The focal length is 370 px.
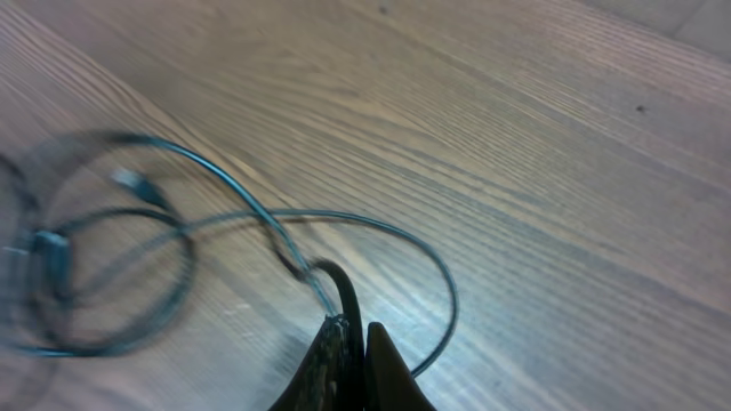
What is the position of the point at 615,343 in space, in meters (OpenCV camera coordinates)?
(0.177, 0.098, 0.257)

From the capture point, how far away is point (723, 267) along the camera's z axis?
0.279m

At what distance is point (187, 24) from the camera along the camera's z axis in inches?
15.07

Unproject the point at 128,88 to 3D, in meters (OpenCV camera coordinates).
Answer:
(-0.221, -0.109, 0.347)

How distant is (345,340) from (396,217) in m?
0.217

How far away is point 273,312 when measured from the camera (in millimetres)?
265

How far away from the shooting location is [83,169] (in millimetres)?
312

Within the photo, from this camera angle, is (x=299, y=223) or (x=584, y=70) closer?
(x=299, y=223)

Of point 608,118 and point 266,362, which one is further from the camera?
point 608,118

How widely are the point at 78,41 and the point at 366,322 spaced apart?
398mm

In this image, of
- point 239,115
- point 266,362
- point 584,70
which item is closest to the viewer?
point 266,362

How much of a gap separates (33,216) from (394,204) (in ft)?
0.952

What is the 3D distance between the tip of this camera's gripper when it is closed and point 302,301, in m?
0.182

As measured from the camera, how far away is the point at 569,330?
26.0 centimetres

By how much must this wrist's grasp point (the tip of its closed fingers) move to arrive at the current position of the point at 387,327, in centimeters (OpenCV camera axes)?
(1.8, 5.2, 16.6)

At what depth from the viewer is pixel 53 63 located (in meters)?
0.361

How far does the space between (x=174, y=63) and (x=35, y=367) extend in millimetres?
275

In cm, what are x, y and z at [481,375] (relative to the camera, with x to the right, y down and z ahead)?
(8.0, 11.6, 24.8)

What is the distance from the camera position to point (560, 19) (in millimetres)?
388

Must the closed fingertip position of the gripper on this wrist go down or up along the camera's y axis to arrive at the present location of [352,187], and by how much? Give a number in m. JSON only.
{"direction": "up", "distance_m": 0.048}

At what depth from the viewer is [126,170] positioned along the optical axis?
31.2 centimetres

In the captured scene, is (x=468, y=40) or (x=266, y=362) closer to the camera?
(x=266, y=362)

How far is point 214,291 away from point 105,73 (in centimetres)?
25.1

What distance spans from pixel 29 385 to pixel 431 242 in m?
0.293

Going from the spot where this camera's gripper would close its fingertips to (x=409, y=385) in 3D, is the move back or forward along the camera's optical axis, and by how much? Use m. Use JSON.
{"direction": "back", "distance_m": 0.033}

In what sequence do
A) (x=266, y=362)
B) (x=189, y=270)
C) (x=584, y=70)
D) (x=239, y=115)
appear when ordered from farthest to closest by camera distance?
1. (x=584, y=70)
2. (x=239, y=115)
3. (x=189, y=270)
4. (x=266, y=362)

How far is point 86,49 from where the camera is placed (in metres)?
0.368
